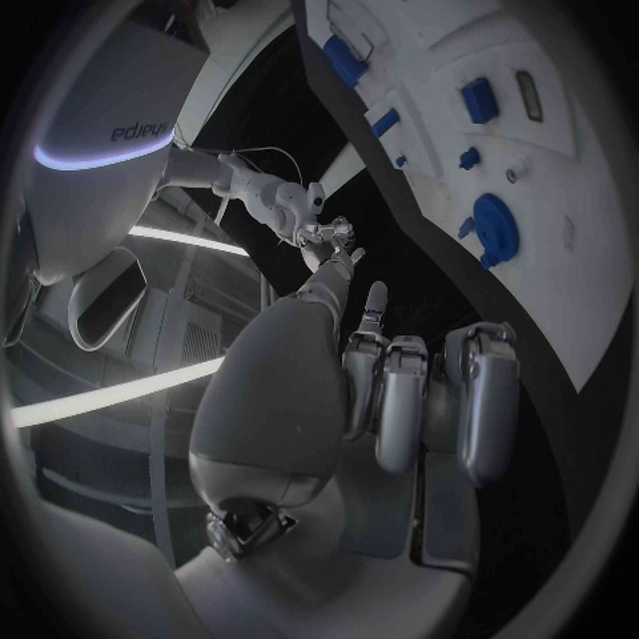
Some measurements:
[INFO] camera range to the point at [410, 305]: 1.2 m
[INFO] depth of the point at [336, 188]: 1.3 m
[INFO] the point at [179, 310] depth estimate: 2.0 m
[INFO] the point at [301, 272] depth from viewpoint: 1.7 m
